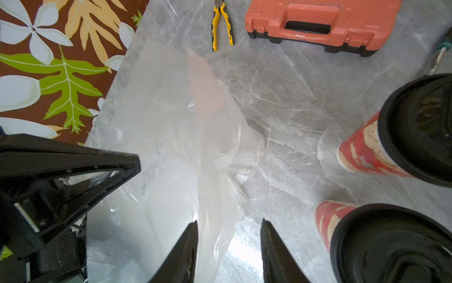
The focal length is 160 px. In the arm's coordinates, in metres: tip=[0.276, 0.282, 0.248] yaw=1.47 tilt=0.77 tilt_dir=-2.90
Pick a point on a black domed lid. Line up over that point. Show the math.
Black domed lid: pixel (389, 245)
Spot straight below the gripper: (262, 199)
Offset right in the image ≈ 0.108 m
Offset up in the image ≈ -0.013 m
Image right, in the arm's axes = (cos(yaw), sin(yaw)) = (cos(1.47), sin(1.47)) = (0.101, 0.995)
Image up, in the arm's axes = (-sin(yaw), cos(yaw)) = (-0.995, 0.101)
Move = offset right × image right + offset up × image up = 0.108 × (0.101, 0.995) + (-0.013) × (-0.995, 0.101) = (0.024, 0.106) m
Target = tip + move = (0.276, 0.282) + (0.024, 0.106) = (0.300, 0.388) m
Length of the move = √(0.024² + 0.106²) = 0.109 m
Lined up before the move (within 0.02 m)? 0.109 ≥ 0.02, so no
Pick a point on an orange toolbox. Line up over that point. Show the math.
Orange toolbox: pixel (350, 26)
Spot straight below the gripper: (262, 199)
Offset right in the image ≈ 0.170 m
Offset up in the image ≈ 0.278 m
Image right, in the arm's axes = (cos(yaw), sin(yaw)) = (cos(1.47), sin(1.47)) = (0.101, 0.995)
Image up, in the arm's axes = (-sin(yaw), cos(yaw)) = (-0.995, 0.101)
Move = offset right × image right + offset up × image up = 0.170 × (0.101, 0.995) + 0.278 × (-0.995, 0.101) = (-0.259, 0.197) m
Target = tip + move = (0.276, 0.282) + (-0.259, 0.197) = (0.017, 0.479) m
Length of the move = √((-0.259)² + 0.197²) = 0.325 m
Lined up before the move (within 0.02 m)? 0.325 ≥ 0.02, so no
